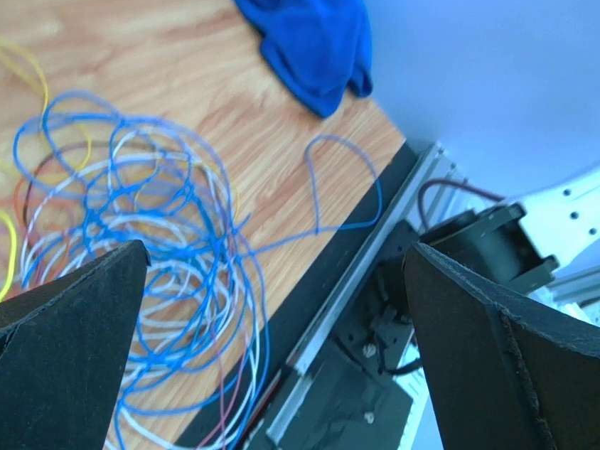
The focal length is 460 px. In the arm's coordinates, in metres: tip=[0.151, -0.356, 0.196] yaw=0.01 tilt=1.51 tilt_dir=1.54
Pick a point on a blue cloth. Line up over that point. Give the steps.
Blue cloth: at (311, 28)
Going straight down, the gripper lands at: (96, 378)
Error right in the image ≈ 0.139 m
Error up in the image ≈ 0.405 m
Image right, in the arm's axes = (cos(yaw), sin(yaw)) = (cos(0.01), sin(0.01)) = (1.000, 0.010)
Image up, in the arm's axes = (-sin(yaw), cos(yaw)) = (-0.010, 1.000)
Move = error right * image right + error up * image up = 0.139 * (1.000, 0.010) + 0.405 * (-0.010, 1.000) = (0.135, 0.406) m
Goal = tip + move = (0.151, -0.356) + (0.135, 0.406) = (0.286, 0.050) m
Distance to move = sqrt(0.135^2 + 0.406^2) = 0.428 m
Already lined up (within 0.02 m)? 0.428 >= 0.02, so no
